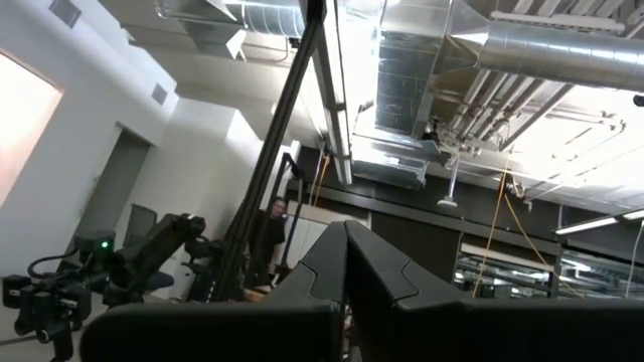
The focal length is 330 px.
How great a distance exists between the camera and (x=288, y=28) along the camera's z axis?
239.3 centimetres

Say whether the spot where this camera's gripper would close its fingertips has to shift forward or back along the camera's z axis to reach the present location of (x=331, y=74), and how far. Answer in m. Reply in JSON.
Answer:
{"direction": "forward", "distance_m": 2.503}

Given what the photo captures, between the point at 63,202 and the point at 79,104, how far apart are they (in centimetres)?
99.7

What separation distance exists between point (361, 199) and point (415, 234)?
95.4 cm

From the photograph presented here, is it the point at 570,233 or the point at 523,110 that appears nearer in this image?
the point at 523,110

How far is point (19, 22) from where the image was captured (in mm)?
2734

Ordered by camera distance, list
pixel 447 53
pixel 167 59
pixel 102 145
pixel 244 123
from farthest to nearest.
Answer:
pixel 244 123 → pixel 167 59 → pixel 102 145 → pixel 447 53

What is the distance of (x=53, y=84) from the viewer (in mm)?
2996

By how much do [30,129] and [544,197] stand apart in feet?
17.97

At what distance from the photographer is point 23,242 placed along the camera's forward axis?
116.80 inches

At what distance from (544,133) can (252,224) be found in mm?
3224

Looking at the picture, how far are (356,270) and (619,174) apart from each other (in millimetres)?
4284

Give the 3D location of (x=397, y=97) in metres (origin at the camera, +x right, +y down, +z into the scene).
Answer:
(0.687, -0.695, 2.791)

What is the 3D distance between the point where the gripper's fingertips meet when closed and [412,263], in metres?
0.04

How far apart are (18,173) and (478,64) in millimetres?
3813

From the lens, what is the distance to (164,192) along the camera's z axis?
3860 mm

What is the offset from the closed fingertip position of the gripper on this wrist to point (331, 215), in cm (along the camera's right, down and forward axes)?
(17.2, 46.6, 414.6)

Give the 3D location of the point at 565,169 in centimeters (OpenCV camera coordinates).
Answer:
(259.3, -9.3, 338.7)

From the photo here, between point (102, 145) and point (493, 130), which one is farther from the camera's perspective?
point (102, 145)

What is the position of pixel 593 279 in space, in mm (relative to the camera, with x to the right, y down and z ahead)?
(3135, 1146, 3672)

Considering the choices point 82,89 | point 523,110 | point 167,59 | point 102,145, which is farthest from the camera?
point 167,59

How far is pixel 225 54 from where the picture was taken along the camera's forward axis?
9.464ft

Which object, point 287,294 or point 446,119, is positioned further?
point 446,119

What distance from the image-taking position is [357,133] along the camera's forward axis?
3671mm

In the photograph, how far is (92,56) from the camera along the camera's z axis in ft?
10.76

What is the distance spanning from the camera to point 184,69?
12.864 feet

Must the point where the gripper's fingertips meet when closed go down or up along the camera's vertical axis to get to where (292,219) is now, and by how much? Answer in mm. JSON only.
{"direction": "down", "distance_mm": 462}
